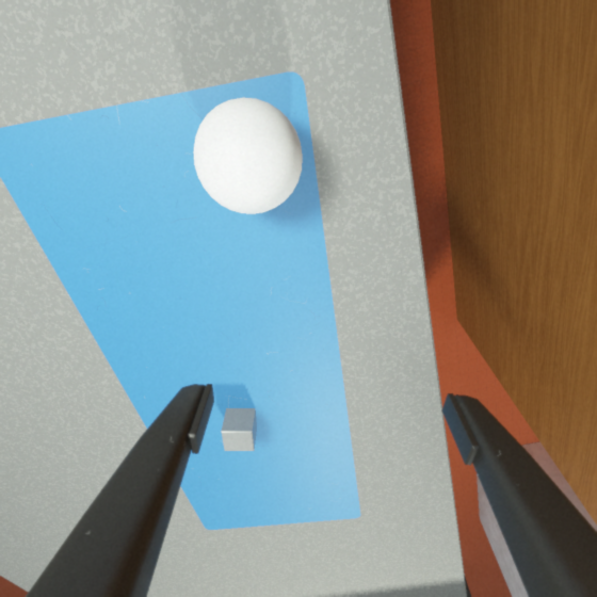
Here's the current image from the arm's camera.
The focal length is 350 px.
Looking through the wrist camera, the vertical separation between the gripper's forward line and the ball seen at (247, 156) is 4.7 cm up.
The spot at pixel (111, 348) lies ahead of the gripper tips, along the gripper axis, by 19.3 cm.
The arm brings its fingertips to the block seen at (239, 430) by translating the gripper 7.3 cm to the left, 22.2 cm down and 16.6 cm forward.
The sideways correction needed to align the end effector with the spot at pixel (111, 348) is 19.5 cm to the left.
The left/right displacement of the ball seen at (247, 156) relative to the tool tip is 3.9 cm to the left.
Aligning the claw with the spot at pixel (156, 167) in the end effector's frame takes 11.6 cm to the left and 2.9 cm up.
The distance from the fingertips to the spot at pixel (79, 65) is 26.0 cm.
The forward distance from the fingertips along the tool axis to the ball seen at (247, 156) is 12.7 cm.
